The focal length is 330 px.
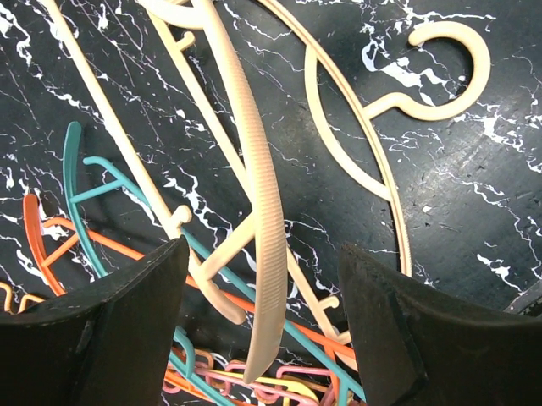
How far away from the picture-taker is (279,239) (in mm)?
133

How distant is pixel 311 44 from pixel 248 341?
0.853 ft

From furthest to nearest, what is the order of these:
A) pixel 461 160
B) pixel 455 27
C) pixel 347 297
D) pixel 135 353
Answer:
pixel 461 160, pixel 455 27, pixel 347 297, pixel 135 353

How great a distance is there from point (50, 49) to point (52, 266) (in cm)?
21.5

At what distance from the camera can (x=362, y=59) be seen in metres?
0.25

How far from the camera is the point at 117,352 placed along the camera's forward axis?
0.08 m

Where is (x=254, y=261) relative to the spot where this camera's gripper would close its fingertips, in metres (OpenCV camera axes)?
(-0.007, 0.031, 0.146)

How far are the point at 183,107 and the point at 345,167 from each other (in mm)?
148

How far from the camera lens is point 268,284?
0.13 meters

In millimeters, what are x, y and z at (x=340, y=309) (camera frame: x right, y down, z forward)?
(64, 89, 282)

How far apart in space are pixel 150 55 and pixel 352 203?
8.51 inches

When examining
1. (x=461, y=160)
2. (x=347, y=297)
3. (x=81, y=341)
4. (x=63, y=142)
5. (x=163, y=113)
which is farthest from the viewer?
(x=63, y=142)

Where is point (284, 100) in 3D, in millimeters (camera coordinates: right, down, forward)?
(16, -85, 269)

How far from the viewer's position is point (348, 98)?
0.25 meters

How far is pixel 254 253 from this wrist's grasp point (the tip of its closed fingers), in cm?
14.7

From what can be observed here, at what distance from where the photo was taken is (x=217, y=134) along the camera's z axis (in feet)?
0.85

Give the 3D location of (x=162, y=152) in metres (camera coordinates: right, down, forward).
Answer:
(-0.093, -0.048, 0.299)

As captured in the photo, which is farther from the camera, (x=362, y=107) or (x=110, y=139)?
(x=110, y=139)

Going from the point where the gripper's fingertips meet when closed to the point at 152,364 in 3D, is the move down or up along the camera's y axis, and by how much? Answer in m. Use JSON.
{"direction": "down", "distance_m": 0.030}

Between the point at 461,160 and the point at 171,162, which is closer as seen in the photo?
the point at 461,160

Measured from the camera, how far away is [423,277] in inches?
10.45

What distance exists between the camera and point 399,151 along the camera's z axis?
25.6cm

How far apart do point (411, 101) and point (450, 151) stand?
4.9 cm

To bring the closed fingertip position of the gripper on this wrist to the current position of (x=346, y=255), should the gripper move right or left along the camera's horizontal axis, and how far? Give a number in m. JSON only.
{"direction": "right", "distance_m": 0.033}

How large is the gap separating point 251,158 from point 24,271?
34.9 centimetres

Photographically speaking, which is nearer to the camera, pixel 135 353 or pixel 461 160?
pixel 135 353

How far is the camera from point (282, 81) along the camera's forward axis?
26.8cm
